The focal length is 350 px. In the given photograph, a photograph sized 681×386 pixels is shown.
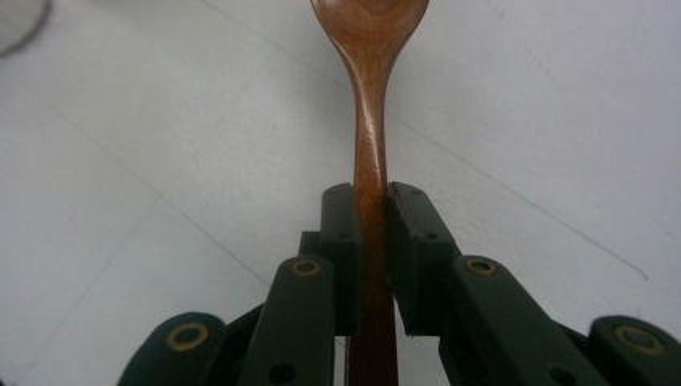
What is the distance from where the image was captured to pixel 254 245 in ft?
0.520

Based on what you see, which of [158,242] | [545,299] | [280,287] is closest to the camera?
[280,287]

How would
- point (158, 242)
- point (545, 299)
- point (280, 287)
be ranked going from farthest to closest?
point (158, 242) → point (545, 299) → point (280, 287)

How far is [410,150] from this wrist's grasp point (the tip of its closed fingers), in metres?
0.057

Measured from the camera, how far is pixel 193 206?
0.543 feet

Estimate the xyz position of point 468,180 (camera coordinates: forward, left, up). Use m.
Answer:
(0.153, -0.056, 0.005)

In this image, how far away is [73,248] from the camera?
168 mm

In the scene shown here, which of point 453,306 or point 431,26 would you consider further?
point 431,26

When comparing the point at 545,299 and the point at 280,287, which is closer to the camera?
the point at 280,287

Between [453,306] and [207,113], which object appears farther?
[207,113]

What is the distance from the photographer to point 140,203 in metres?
0.169

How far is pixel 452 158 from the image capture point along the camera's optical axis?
156mm

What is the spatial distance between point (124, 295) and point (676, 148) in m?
0.251

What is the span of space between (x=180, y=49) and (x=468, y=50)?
0.146m

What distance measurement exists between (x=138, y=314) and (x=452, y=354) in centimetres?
14.6

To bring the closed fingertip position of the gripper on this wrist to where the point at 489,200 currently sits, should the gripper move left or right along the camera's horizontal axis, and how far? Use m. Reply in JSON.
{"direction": "right", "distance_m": 0.055}

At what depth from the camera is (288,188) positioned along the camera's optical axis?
0.162 m

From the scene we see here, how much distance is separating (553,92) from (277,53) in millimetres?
132

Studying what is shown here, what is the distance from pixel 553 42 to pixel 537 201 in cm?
7.6

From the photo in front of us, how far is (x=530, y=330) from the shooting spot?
5.3 centimetres

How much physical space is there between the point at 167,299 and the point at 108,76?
0.123 m

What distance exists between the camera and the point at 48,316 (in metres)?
0.163

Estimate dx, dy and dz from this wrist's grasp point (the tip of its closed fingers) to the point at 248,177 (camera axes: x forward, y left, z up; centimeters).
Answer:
(5.3, 5.2, 1.3)

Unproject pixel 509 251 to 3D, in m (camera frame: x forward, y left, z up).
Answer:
(0.145, -0.071, -0.025)

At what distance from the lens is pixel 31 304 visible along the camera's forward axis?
165 millimetres

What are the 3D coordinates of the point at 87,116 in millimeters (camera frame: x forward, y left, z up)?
(182, 132, 40)

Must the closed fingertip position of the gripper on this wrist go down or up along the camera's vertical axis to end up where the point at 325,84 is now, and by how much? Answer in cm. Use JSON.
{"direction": "up", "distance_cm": 5.9}
